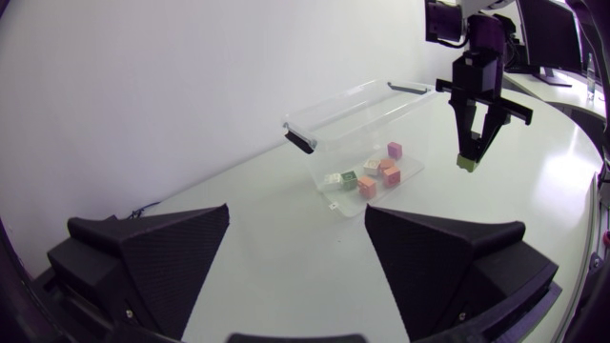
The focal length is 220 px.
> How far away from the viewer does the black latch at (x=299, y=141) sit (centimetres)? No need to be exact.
around 35 cm
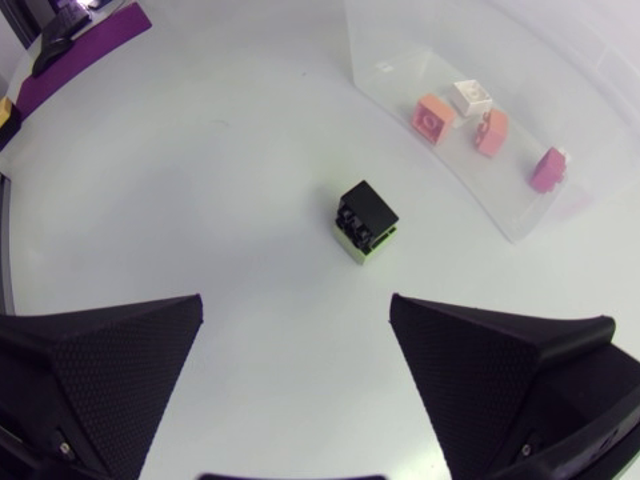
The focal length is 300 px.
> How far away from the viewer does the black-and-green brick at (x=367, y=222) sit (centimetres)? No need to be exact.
around 17 cm
